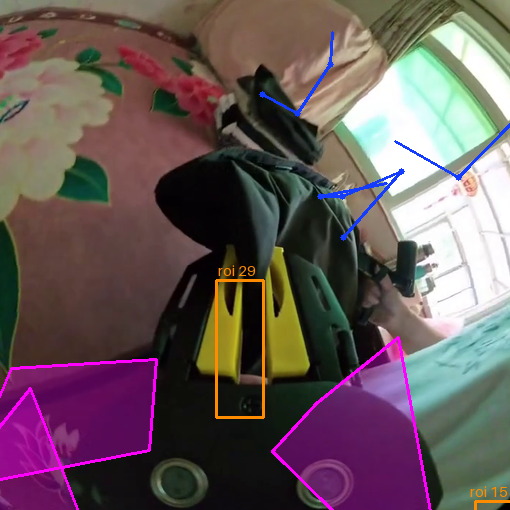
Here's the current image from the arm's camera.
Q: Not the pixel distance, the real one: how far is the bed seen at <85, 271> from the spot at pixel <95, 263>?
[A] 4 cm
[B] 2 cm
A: [B] 2 cm
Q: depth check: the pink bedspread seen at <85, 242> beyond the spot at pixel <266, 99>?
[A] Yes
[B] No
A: [B] No
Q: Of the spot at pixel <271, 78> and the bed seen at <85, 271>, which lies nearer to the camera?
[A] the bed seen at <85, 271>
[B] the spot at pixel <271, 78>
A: [A] the bed seen at <85, 271>
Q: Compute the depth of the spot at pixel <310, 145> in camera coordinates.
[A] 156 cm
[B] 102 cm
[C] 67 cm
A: [C] 67 cm
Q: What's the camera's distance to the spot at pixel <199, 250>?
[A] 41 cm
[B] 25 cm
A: [A] 41 cm
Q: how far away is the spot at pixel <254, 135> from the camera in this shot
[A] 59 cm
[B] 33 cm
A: [A] 59 cm
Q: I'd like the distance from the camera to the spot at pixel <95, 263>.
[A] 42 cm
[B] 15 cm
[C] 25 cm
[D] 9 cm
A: [C] 25 cm
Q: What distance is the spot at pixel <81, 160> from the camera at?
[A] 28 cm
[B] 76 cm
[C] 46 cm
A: [A] 28 cm
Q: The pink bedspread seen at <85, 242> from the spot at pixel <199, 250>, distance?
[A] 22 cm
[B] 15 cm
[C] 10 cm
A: [A] 22 cm
